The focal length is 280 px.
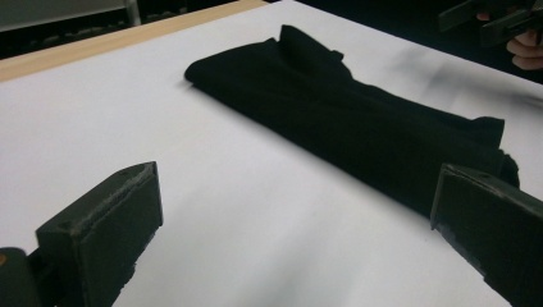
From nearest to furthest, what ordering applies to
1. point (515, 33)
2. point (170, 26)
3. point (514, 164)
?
1. point (514, 164)
2. point (515, 33)
3. point (170, 26)

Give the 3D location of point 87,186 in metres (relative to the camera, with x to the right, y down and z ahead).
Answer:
(-0.141, 0.025, 0.212)

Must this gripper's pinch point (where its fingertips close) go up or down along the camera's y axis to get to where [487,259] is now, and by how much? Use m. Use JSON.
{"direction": "down", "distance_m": 0.021}

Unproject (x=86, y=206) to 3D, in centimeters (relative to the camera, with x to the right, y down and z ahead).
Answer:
(-4.1, 1.2, 6.2)

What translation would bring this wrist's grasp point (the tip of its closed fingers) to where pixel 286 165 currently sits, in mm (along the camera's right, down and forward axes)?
(4, 3, 138)

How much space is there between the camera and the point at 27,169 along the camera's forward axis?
21.7 centimetres

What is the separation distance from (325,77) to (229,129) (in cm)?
14.1

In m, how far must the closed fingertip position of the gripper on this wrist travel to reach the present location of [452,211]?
0.06

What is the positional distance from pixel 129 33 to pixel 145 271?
41.8 centimetres

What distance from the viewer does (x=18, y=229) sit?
0.18m

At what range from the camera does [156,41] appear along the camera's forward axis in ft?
1.30

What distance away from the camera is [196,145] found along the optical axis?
25.7cm

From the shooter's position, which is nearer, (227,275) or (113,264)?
(113,264)

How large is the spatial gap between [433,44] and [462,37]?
0.05m

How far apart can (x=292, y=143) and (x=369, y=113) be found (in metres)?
0.08

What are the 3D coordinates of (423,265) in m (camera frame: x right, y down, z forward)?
(0.110, 0.081, 0.199)

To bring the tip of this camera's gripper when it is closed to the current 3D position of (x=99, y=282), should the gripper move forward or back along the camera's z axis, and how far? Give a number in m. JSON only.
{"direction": "back", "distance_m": 0.053}

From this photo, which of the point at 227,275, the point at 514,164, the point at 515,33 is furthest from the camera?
the point at 515,33

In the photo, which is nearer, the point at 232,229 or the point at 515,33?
the point at 232,229

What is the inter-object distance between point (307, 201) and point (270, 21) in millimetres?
394

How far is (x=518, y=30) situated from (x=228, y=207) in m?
0.35

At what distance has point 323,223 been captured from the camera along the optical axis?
0.21 meters

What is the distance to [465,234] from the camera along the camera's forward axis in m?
0.08

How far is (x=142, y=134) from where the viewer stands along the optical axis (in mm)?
259

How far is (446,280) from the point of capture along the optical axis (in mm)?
194

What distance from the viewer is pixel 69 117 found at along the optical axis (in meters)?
0.27

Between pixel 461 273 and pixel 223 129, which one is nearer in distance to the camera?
pixel 461 273
